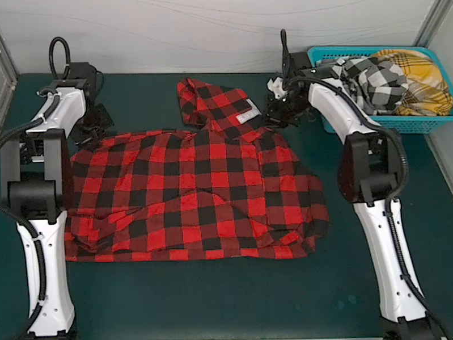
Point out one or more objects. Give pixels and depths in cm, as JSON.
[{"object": "red black plaid shirt", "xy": [220, 183], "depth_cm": 100.3}, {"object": "yellow plaid shirt", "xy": [428, 93], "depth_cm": 105.1}, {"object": "black white checked shirt", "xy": [384, 81], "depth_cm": 107.0}]
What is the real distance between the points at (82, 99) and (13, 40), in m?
0.52
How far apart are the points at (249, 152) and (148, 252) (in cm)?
35.5
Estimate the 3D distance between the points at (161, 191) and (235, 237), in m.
0.20
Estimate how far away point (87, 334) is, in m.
0.83
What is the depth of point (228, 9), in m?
1.12
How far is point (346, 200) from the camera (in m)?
0.74
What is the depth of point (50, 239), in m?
0.62
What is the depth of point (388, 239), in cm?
70.1
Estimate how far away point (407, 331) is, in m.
0.66
